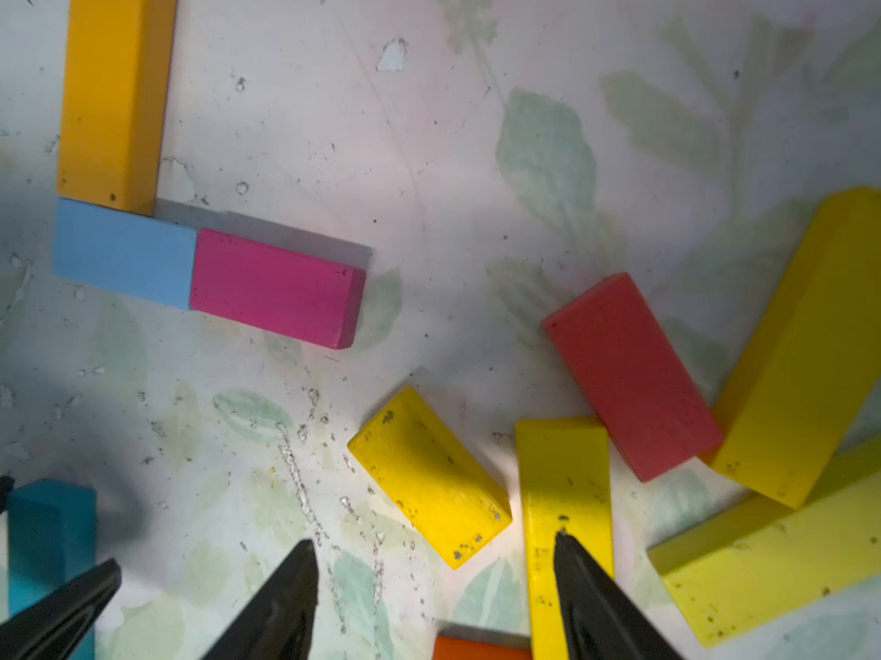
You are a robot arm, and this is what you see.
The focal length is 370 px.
Compute the x-y correction (end-effector frame, no approach) needed to point the gripper at the red block at (632, 375). 0.067 metres to the right, then 0.023 metres up
Left/right offset of the short yellow block at (428, 476) with respect to the end effector? 0.001 metres to the right
How far ahead of your fingertips is the magenta block at (276, 287), counting only the way the gripper faces? 0.066 metres
Looking at this frame, should the TCP go left to align with the long yellow block at (564, 478)? No
Does the amber long block at (116, 99) lie on the left-hand or right-hand side of the gripper? Left
From the tips of the fingers, how far forward along the approach axis is the red block at (632, 375)? 0.042 metres
